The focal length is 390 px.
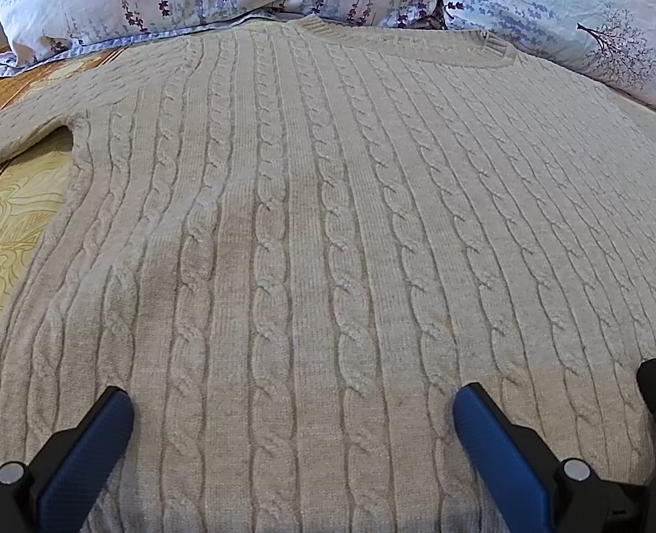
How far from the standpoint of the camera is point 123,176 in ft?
0.547

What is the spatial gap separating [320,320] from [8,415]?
11.3 cm

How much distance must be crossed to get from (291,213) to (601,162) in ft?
0.743

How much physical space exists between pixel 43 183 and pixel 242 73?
15.2cm

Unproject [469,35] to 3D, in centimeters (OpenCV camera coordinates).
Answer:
(15.5, -24.6, 33.8)

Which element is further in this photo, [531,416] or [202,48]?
[202,48]

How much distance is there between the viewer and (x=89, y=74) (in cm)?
25.8

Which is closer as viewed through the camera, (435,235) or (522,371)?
(522,371)

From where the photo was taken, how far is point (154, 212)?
151 millimetres

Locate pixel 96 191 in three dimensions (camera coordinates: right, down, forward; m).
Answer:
(-0.111, -0.038, 0.160)

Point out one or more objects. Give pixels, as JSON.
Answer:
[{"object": "beige cable-knit sweater", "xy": [329, 252]}]

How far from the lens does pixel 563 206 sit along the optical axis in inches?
6.91

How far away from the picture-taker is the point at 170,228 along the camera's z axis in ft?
0.453

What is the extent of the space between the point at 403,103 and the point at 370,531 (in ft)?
0.757

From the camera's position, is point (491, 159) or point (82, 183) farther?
point (491, 159)

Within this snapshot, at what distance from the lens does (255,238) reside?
0.473 ft

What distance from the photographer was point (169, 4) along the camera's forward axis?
0.992 feet

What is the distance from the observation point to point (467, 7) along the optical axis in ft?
1.069
